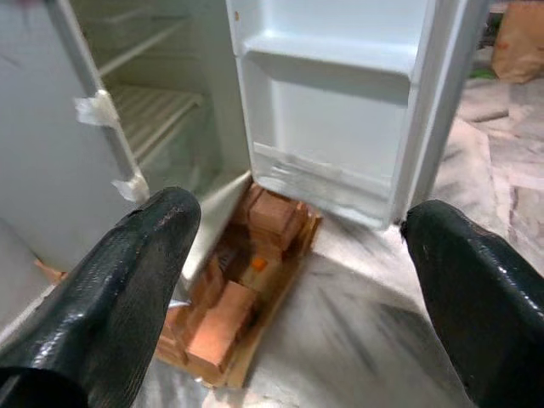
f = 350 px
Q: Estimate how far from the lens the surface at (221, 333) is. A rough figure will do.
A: 83 centimetres
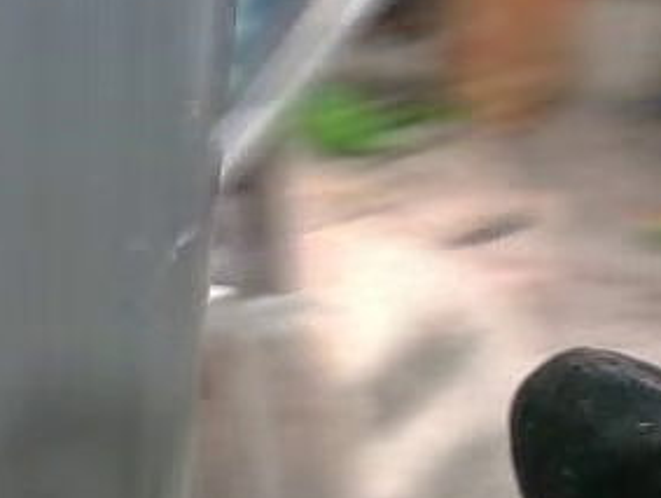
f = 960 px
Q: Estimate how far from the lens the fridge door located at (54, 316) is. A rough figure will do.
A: 9 centimetres
